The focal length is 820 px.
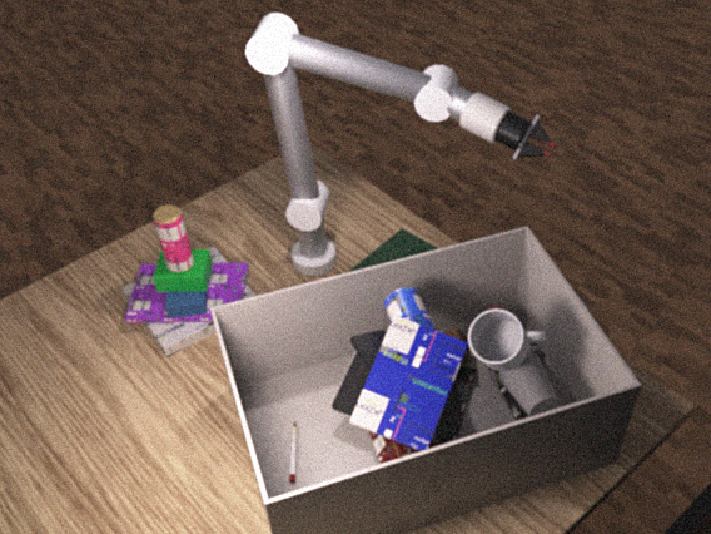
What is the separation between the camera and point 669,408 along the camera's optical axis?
1.487 m

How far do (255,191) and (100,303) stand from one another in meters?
0.465

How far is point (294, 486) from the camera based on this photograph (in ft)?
4.616

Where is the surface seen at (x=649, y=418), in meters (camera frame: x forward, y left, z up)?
(1.474, -0.536, -0.275)

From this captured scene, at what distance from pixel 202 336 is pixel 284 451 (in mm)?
330

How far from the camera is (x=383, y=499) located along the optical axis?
123.8 centimetres

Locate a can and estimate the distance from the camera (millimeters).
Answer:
(173, 238), 1579 millimeters

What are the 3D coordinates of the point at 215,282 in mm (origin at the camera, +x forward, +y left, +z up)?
(1723, 289, -33)

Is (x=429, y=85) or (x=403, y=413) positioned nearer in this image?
(x=403, y=413)

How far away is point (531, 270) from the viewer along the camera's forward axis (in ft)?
5.095

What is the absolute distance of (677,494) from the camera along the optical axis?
2.150 meters

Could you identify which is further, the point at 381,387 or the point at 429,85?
the point at 429,85

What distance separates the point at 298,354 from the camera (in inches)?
61.56

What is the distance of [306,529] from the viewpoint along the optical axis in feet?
4.017

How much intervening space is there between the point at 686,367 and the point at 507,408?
1.198 m

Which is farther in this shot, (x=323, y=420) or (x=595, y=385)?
(x=323, y=420)

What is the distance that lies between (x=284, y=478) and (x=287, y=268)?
52.6 cm

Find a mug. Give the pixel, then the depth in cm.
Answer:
(501, 340), 139.1 cm

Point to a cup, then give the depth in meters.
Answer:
(531,386), 1.345 meters

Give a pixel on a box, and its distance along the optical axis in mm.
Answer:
(184, 278), 1638 mm

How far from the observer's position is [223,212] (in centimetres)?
195.0
